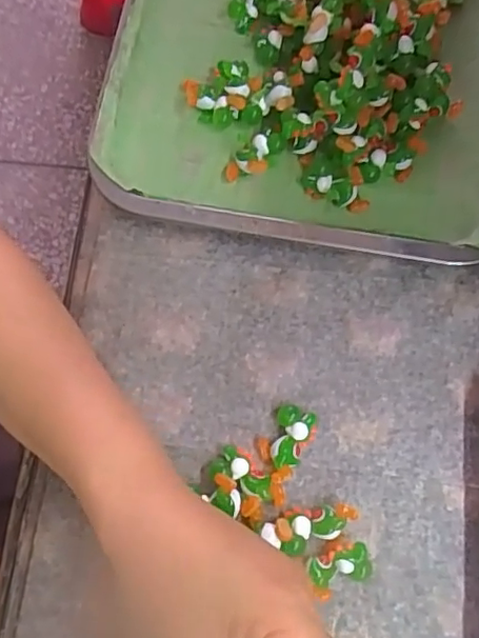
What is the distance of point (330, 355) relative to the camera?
334 mm

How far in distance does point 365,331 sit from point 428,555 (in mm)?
118

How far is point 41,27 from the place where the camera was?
1397 mm

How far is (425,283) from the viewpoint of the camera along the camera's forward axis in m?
0.35

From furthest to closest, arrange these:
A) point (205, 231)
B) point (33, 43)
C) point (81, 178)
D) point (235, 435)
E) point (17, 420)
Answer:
point (33, 43), point (81, 178), point (205, 231), point (235, 435), point (17, 420)

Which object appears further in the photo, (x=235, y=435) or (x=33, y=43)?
(x=33, y=43)

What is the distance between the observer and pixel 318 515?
0.30m

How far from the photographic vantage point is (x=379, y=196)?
14.23 inches

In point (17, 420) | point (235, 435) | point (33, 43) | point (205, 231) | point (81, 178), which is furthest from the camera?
point (33, 43)

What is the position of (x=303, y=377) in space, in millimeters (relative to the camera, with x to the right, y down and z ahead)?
(34, 32, 330)

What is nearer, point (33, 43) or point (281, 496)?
point (281, 496)

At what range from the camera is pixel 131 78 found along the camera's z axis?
368 mm

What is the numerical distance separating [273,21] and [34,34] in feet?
3.96

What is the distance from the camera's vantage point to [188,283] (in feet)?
1.14

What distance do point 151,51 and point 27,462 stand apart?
256 mm

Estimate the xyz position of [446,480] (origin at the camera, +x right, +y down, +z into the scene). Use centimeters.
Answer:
(10.6, 8.3, 31.3)

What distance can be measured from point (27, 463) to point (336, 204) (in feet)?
0.73

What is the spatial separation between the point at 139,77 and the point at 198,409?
7.97 inches

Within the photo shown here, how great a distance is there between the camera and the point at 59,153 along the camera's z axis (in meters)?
1.25

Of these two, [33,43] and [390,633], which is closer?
[390,633]

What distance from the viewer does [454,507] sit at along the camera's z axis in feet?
1.01

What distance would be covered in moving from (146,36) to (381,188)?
17.2cm

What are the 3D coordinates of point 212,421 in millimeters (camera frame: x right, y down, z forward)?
(-14, 54, 323)
